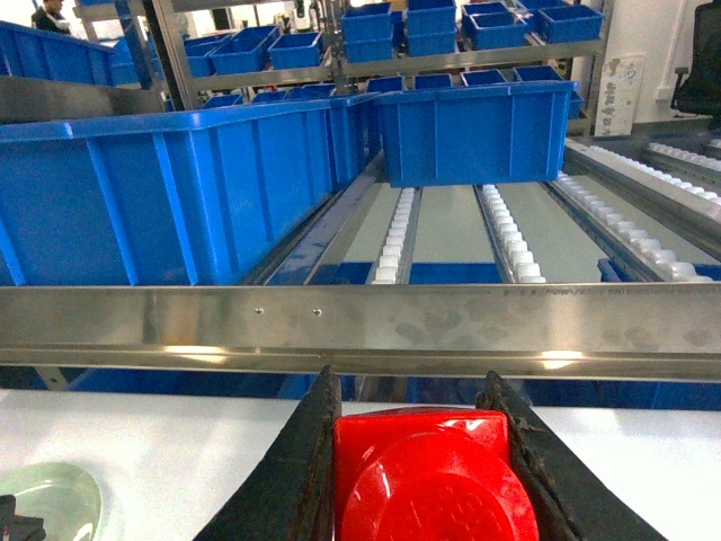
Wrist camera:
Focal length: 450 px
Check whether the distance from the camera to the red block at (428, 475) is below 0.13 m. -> yep
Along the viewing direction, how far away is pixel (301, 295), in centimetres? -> 41
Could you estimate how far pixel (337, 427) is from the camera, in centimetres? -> 8
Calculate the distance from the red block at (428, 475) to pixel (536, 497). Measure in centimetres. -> 2
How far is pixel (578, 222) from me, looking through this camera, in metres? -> 0.71
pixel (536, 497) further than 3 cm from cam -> yep
